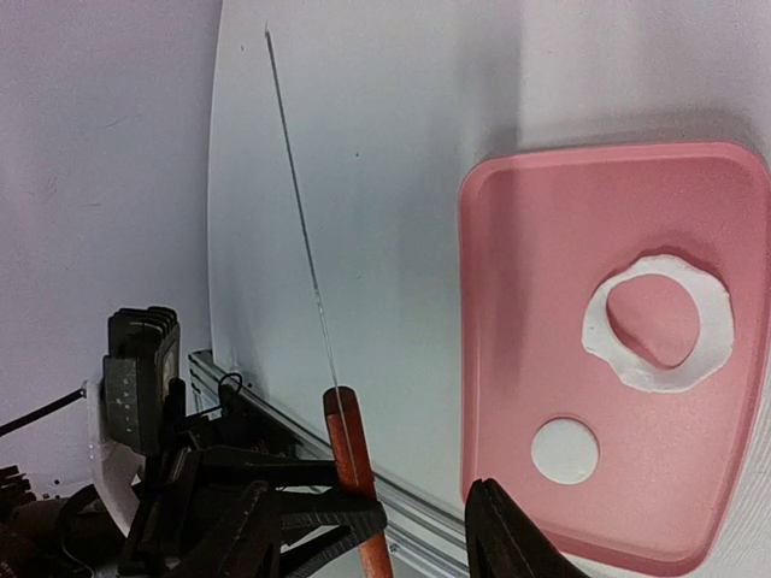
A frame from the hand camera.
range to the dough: 22.1 centimetres
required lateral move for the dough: Right
